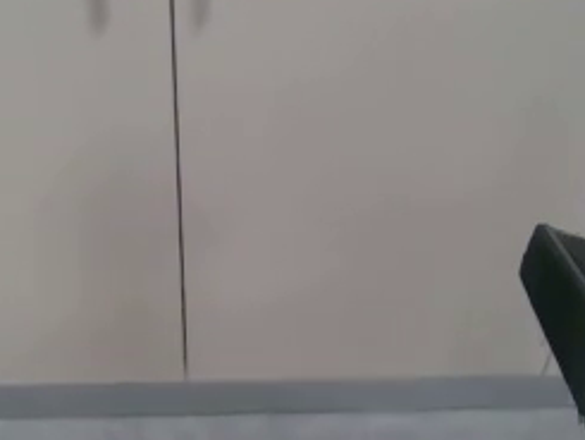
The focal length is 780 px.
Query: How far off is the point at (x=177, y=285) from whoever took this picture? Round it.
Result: That's 79 cm.
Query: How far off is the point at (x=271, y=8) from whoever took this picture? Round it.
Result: That's 64 cm.
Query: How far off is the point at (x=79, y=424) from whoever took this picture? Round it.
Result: That's 95 cm.
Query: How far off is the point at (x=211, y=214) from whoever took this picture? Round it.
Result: That's 75 cm.
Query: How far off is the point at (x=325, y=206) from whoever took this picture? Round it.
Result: That's 76 cm.
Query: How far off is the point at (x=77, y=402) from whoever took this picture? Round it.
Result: That's 94 cm.
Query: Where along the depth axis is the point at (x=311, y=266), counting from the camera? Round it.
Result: I'd say 80 cm.
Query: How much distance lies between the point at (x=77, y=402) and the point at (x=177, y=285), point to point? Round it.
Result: roughly 27 cm
